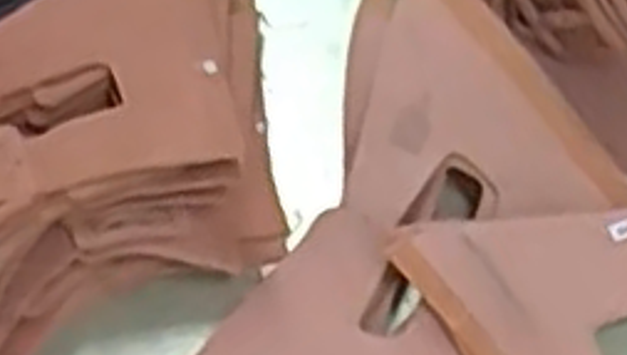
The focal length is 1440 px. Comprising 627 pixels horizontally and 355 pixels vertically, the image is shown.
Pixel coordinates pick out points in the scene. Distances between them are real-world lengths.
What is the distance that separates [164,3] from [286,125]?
85 mm

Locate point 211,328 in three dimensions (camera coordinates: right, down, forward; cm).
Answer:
(-4.6, 6.9, 65.3)

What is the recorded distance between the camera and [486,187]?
0.65m

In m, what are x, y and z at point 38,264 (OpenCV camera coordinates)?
(-0.117, 0.037, 0.616)

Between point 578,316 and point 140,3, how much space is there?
246 millimetres

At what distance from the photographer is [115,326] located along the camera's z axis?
64.8cm

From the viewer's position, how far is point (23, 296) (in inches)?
24.48

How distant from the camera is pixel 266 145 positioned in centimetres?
69.9

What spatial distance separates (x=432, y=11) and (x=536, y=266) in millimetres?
130

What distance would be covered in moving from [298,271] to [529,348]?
111 millimetres

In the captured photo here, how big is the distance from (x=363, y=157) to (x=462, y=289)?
81 millimetres

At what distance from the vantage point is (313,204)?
26.92 inches

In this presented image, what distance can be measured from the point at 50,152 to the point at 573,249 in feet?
0.75

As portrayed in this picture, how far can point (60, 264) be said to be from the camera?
0.62 m

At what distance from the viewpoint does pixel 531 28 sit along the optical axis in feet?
2.25

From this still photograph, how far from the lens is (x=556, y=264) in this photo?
0.63 m

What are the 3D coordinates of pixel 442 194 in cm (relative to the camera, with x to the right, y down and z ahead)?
(5.9, 0.8, 65.3)

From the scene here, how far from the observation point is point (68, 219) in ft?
2.00
